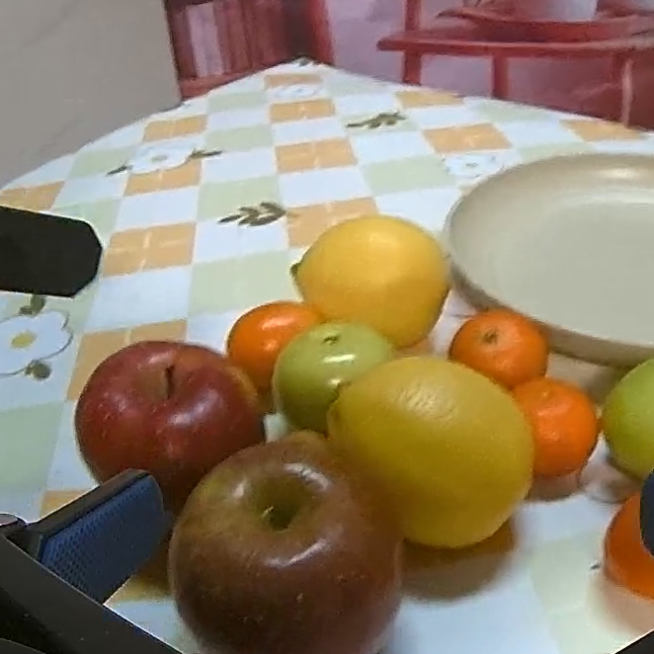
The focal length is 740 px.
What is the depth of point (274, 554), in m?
0.165
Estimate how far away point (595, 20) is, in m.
0.971
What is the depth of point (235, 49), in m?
0.930
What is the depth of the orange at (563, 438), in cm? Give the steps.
Physical span ~ 3.4 cm
Opposite edges: (548, 378), (573, 472)
Apparent span = sqrt((573 - 548)**2 + (472 - 378)**2) = 97 px
Distance from the camera = focal length * physical span / apparent span = 740 * 3.4 / 97 = 25.9 cm
